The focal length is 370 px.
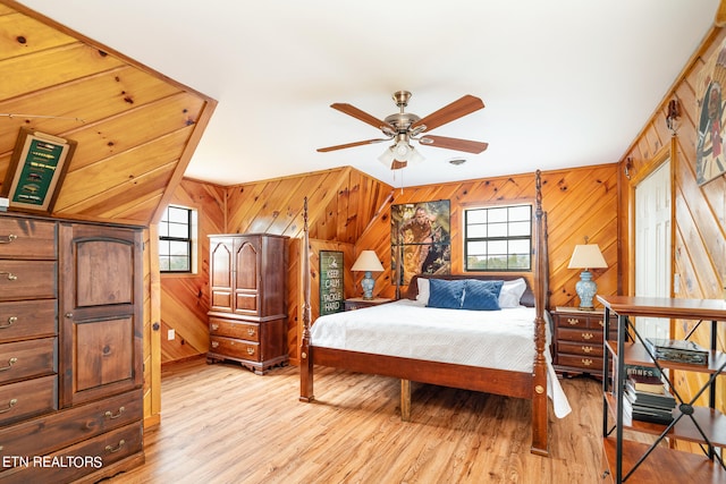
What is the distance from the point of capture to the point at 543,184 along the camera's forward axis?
15.1ft

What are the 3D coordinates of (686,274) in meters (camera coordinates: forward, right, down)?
(2.21, 1.95, 0.20)

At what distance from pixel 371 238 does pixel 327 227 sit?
0.99m

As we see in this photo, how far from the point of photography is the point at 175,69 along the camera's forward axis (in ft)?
6.95

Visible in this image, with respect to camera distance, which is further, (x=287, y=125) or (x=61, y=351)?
(x=287, y=125)

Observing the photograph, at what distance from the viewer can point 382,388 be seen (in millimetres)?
3764

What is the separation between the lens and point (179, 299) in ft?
15.3

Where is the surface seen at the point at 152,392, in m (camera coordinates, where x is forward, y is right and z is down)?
(2.91, -1.67, 1.20)

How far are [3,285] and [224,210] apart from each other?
361 centimetres

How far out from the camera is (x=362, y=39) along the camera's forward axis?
1.85m

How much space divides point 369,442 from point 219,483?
3.31ft

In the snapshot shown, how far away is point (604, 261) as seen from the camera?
3.96 m

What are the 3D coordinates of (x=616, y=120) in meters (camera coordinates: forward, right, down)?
(2.96, 2.05, -0.98)

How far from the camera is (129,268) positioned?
2389 mm

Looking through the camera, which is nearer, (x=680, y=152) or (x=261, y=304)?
(x=680, y=152)

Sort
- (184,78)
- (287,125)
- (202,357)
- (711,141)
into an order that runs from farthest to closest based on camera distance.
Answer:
(202,357) → (287,125) → (184,78) → (711,141)

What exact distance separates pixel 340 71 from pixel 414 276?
3.58 metres

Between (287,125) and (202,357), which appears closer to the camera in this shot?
(287,125)

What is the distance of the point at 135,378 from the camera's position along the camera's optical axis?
240 centimetres

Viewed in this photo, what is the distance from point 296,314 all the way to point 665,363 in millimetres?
3855

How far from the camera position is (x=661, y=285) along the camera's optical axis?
113 inches

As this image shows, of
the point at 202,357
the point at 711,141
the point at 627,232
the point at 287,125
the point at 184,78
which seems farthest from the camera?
the point at 202,357

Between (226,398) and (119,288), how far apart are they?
5.44 ft
